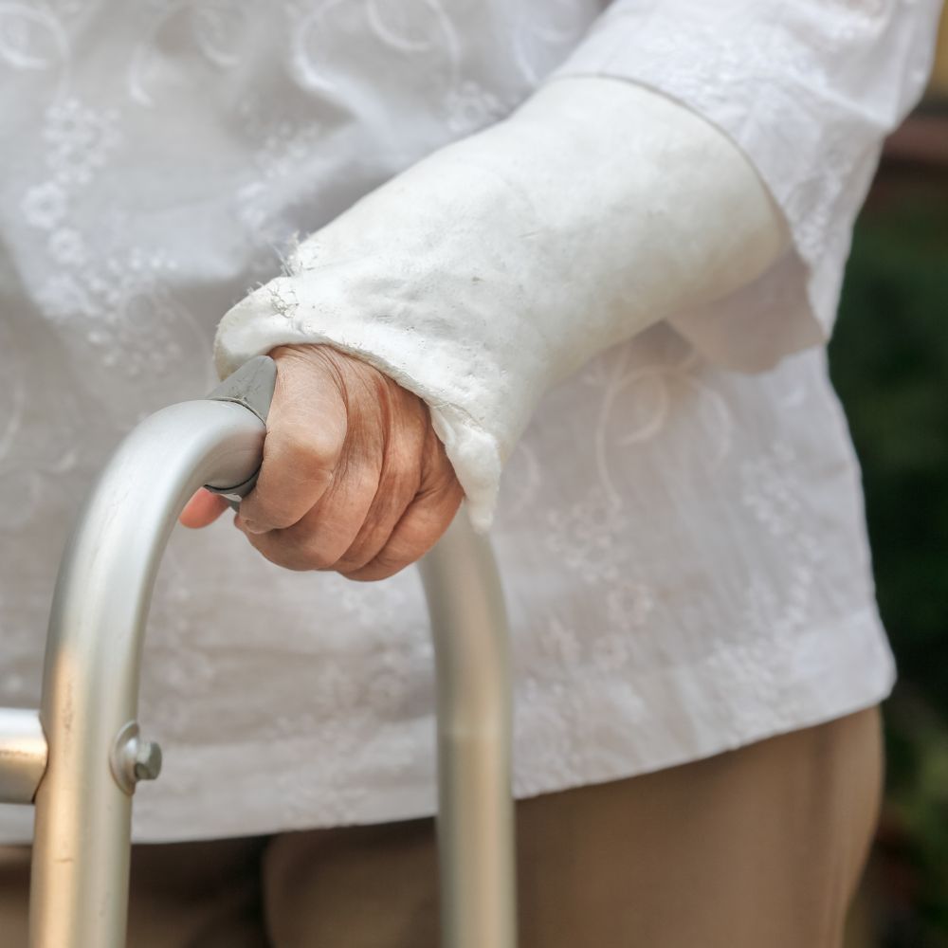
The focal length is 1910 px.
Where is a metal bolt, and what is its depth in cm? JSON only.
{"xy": [134, 758], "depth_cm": 49.3}
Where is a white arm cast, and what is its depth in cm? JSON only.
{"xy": [519, 258], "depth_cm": 63.3}
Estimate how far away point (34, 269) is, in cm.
70.9
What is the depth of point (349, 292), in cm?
59.7
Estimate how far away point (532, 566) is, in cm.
75.6
